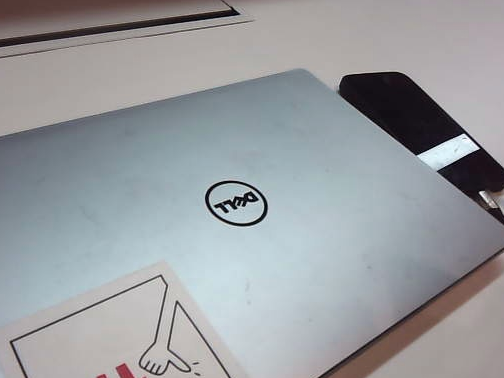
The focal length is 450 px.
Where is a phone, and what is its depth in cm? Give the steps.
Location: (387, 97)
Opposite edges: (358, 74), (503, 187)
Span in the image = sqrt((503 - 358)**2 + (187 - 74)**2) = 184 px
True span ~ 16.8 cm
Depth = focal length * true span / span in the image = 450 * 16.8 / 184 = 41.1 cm
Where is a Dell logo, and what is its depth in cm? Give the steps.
Location: (234, 202)
Opposite edges: (206, 203), (266, 203)
Span in the image = 266 - 206 = 60 px
True span ~ 3.9 cm
Depth = focal length * true span / span in the image = 450 * 3.9 / 60 = 29.2 cm
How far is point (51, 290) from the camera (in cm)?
22.4
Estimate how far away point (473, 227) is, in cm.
31.1
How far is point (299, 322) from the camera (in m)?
0.236
